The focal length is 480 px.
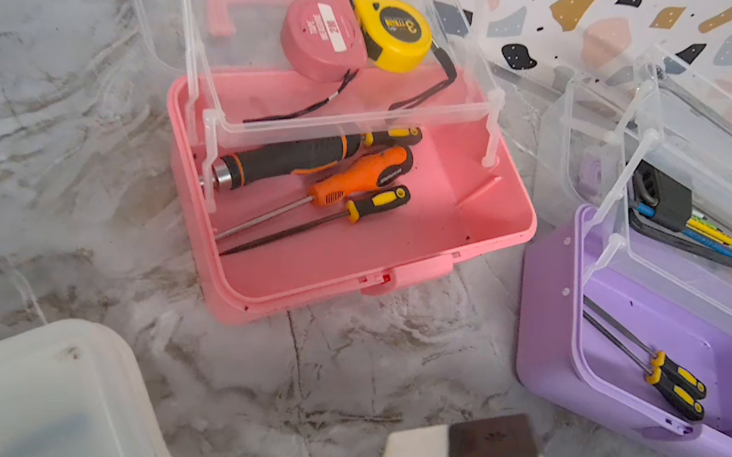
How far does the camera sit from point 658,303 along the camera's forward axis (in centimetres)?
53.0

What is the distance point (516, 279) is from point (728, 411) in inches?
10.23

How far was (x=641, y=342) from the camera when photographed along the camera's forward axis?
0.513m

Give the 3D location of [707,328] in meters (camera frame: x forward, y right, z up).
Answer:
(0.545, 0.352, -0.100)

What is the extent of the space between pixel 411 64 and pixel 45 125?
10.56 inches

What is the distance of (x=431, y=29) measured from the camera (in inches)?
15.60

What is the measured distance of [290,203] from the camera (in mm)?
392

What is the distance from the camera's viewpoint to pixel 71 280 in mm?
296

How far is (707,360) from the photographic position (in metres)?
0.550

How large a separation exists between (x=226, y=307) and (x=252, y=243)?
8.9 cm

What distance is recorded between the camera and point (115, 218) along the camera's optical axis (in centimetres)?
32.3

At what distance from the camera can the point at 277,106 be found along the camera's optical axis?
331 mm

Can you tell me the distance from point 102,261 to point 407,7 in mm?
286

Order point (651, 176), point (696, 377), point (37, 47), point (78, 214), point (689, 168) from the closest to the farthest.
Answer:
point (78, 214) < point (37, 47) < point (689, 168) < point (651, 176) < point (696, 377)

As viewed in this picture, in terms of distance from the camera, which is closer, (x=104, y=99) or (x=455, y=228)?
(x=104, y=99)

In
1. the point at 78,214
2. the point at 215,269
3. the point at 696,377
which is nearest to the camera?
the point at 215,269

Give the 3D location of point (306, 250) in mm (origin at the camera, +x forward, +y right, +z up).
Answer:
(384, -50, -18)

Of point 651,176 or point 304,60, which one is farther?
point 651,176

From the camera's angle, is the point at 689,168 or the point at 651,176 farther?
the point at 651,176

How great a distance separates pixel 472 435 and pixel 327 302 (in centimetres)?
25.0

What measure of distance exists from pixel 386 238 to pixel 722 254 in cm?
31.2

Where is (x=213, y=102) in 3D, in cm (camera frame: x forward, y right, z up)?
(28.5, -9.2, 6.9)

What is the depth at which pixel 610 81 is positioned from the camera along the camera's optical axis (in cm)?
62.9
